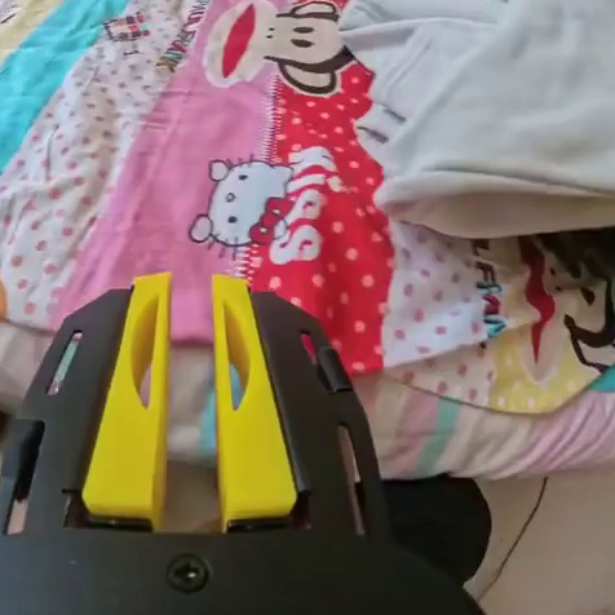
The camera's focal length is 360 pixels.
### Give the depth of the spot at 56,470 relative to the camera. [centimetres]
5.3 centimetres.

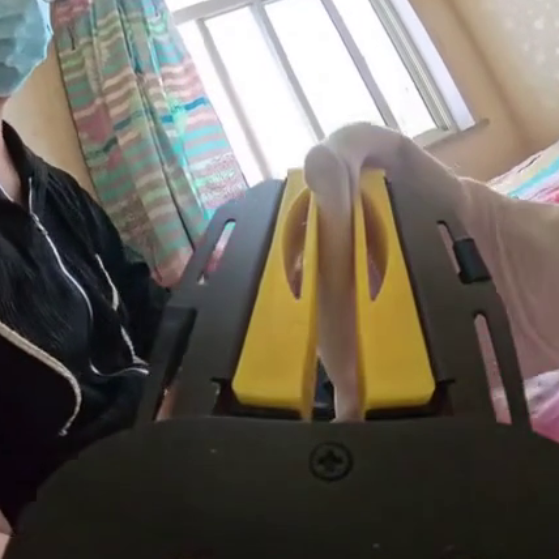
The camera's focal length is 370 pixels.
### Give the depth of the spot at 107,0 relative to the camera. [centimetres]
168.5 centimetres.

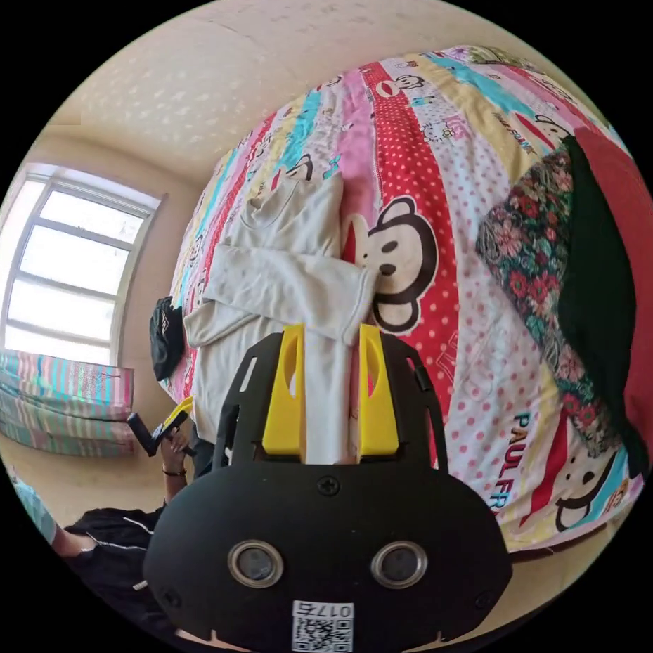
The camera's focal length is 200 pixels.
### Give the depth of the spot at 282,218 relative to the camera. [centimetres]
38.8 centimetres.

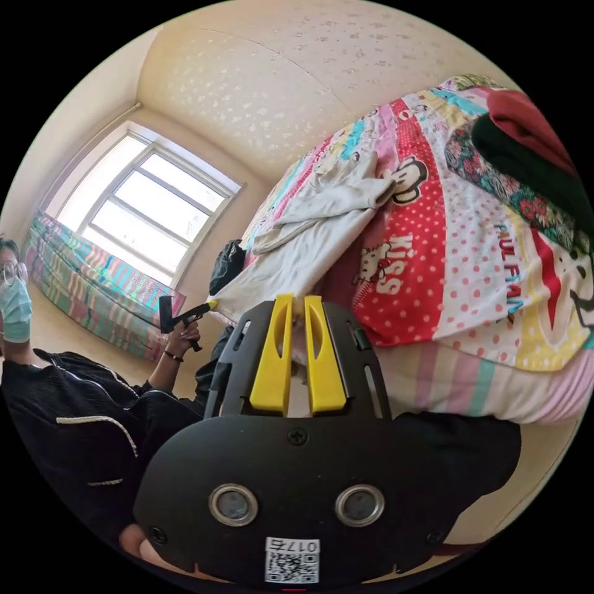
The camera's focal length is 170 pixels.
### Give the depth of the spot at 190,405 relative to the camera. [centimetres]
40.2 centimetres.

